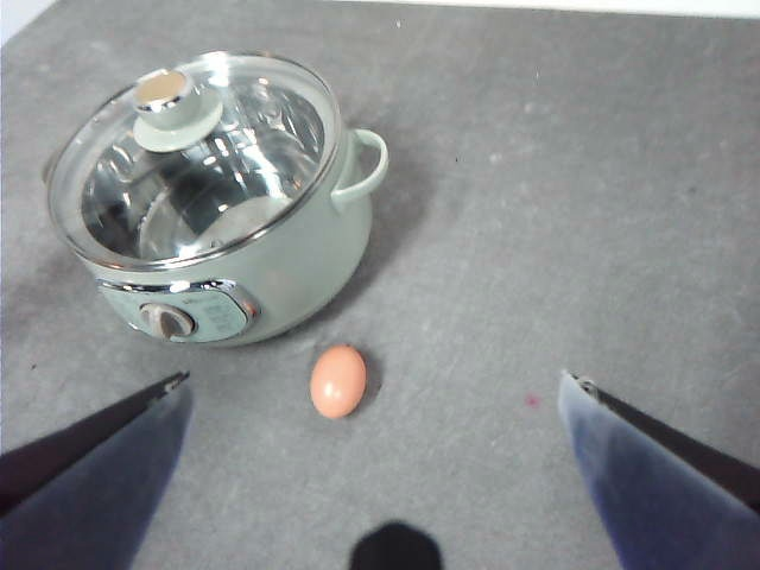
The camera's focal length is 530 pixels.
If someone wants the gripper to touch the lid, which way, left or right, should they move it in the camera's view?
left
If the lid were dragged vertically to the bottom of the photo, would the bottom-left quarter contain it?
yes
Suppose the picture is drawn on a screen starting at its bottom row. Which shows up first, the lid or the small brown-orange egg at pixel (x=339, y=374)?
the small brown-orange egg
